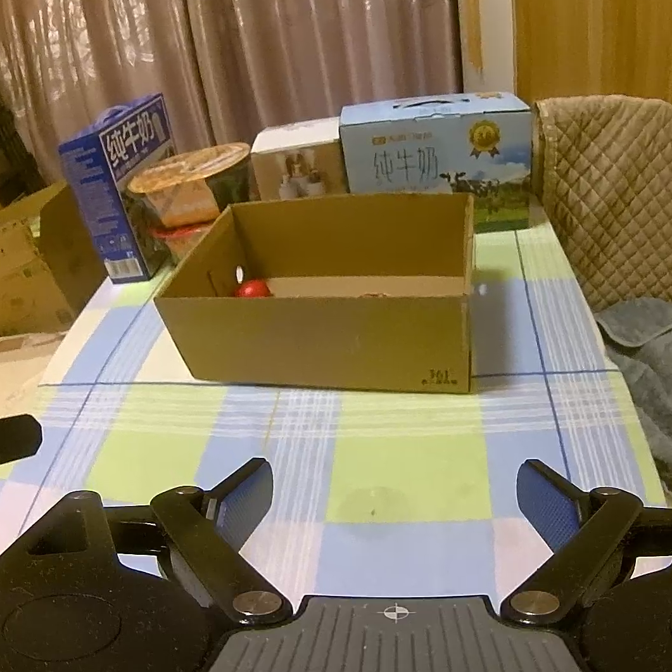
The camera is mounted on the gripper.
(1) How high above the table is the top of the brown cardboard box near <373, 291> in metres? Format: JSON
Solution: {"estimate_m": 0.127}
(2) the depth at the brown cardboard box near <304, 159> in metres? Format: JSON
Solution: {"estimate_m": 0.632}
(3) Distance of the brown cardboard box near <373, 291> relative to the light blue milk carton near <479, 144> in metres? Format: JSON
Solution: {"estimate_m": 0.262}
